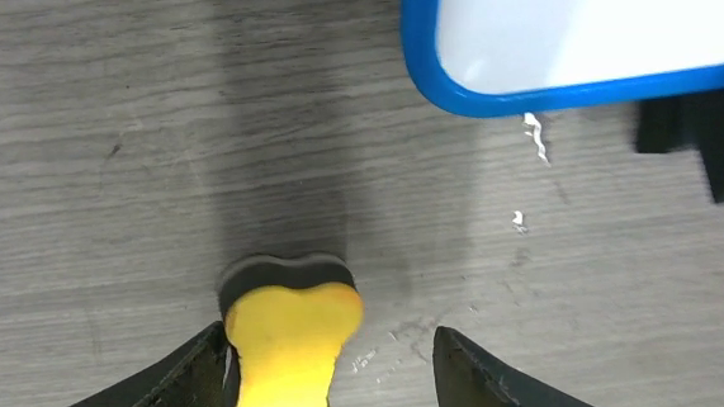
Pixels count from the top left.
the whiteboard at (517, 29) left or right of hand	right
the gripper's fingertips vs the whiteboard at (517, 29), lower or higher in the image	lower
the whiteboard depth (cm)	9
